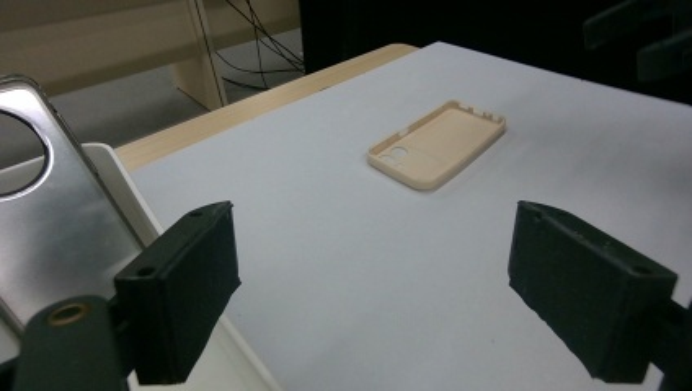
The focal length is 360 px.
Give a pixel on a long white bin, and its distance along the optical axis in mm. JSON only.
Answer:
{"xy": [110, 158], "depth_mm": 222}

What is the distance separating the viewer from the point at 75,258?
0.212 metres

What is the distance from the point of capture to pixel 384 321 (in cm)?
23.4

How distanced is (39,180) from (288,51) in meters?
2.109

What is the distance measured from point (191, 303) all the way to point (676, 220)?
0.388m

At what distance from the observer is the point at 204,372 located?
0.689ft

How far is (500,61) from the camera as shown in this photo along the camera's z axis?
569 mm

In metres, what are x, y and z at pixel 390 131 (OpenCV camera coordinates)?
(0.053, -0.077, 0.418)

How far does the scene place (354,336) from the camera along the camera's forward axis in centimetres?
22.6

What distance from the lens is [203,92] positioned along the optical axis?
181.2cm

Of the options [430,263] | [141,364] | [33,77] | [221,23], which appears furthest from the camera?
[221,23]

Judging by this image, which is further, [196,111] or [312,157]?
[196,111]

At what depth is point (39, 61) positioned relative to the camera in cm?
126.2

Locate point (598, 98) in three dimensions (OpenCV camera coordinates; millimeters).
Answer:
(334, -129, 465)

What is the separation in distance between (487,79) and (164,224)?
466mm

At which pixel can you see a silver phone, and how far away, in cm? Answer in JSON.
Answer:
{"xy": [51, 220], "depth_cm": 20.8}

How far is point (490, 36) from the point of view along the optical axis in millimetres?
1096

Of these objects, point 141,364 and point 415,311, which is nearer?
point 141,364

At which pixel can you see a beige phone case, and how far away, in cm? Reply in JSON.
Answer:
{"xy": [439, 145], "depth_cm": 39.1}

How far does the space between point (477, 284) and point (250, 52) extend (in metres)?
2.414
